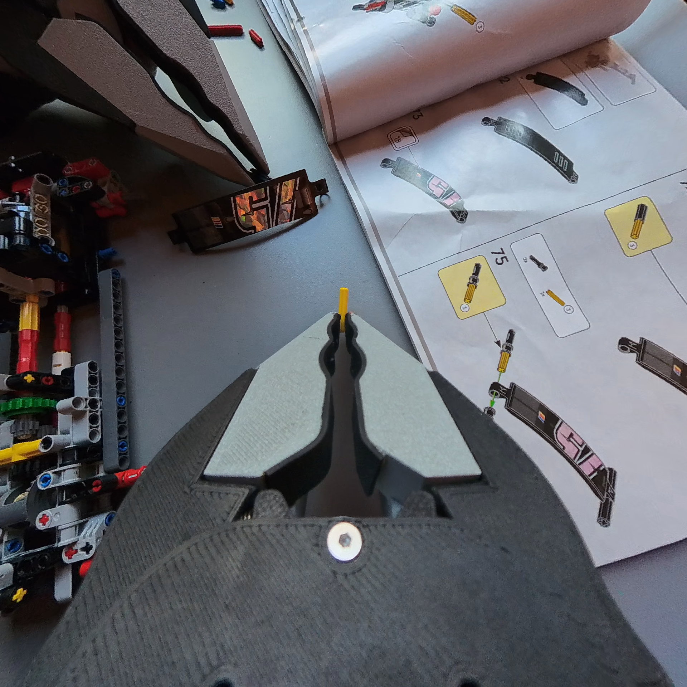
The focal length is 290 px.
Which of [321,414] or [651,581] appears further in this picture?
[651,581]

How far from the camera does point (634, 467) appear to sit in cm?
12.7

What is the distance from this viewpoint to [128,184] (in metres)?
0.20

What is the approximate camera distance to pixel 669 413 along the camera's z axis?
13.0cm

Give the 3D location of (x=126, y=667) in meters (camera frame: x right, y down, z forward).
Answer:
(-0.028, 0.042, 0.037)

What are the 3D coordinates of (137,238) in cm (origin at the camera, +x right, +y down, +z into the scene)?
(-13.6, -7.0, 19.1)

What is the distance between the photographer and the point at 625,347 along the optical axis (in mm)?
139

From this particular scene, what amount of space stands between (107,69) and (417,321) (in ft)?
0.63

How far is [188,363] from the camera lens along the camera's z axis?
0.17 meters

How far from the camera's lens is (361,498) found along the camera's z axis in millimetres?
138

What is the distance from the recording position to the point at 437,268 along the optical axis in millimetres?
159

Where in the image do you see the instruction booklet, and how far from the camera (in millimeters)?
(520, 186), 164 millimeters

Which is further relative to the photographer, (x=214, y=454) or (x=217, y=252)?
(x=217, y=252)

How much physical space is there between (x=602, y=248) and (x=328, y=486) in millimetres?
187

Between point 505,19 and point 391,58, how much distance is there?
0.206 ft

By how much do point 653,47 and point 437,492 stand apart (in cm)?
30.5

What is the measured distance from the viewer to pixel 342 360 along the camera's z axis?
156 mm

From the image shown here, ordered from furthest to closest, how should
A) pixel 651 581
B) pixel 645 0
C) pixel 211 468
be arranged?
pixel 645 0 → pixel 651 581 → pixel 211 468
